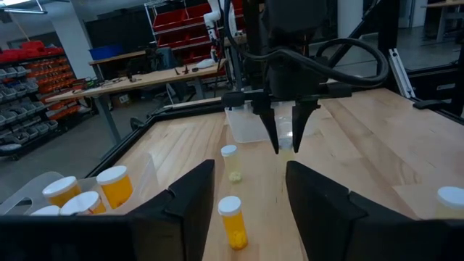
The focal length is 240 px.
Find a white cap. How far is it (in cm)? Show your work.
Pixel: (229, 204)
Opposite edges: (218, 205), (240, 205)
Size in pixels = 240 - 218 = 22 px
Actual size ~ 2.5 cm
Depth = focal length * actual size / size in pixels = 240 * 2.5 / 22 = 27.3 cm
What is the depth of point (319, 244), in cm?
7.7
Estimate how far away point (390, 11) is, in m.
0.61
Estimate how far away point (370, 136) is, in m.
0.46
